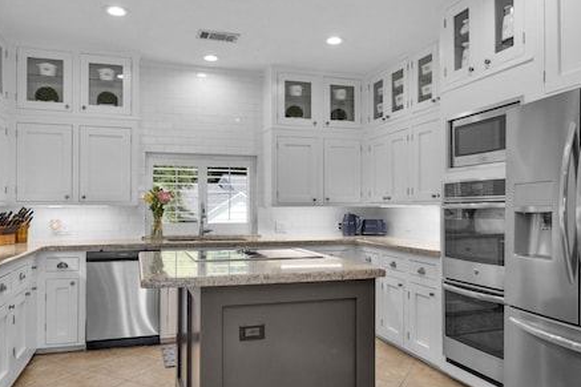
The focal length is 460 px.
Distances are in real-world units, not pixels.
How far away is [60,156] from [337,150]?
2.83m

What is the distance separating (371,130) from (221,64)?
1781 millimetres

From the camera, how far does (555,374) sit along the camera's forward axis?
2.14m

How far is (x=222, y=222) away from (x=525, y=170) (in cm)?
340

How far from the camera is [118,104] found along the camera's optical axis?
4501 millimetres

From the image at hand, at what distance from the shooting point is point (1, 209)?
4393 mm

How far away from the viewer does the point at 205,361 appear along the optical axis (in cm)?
200

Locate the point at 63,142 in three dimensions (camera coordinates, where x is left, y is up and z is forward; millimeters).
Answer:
(2142, 472, 4279)

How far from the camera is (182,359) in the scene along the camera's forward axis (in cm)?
275

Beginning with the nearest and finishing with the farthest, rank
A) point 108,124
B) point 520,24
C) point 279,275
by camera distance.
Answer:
1. point 279,275
2. point 520,24
3. point 108,124

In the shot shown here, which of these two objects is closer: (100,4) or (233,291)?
(233,291)

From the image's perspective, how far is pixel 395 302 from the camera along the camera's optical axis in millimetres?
4072

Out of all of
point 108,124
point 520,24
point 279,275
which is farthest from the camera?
point 108,124

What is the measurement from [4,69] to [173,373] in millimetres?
3040

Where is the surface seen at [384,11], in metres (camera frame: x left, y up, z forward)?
(-0.73, 1.41, 3.63)

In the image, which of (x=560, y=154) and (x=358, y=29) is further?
(x=358, y=29)

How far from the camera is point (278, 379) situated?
2112 millimetres

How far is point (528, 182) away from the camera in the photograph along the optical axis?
2373 millimetres

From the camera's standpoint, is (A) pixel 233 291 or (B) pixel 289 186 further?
(B) pixel 289 186

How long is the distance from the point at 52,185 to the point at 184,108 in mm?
1565

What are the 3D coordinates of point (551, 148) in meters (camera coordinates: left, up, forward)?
(-1.26, 0.21, 2.25)

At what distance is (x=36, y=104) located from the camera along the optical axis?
13.8 ft

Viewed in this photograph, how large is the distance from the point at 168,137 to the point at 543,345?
156 inches
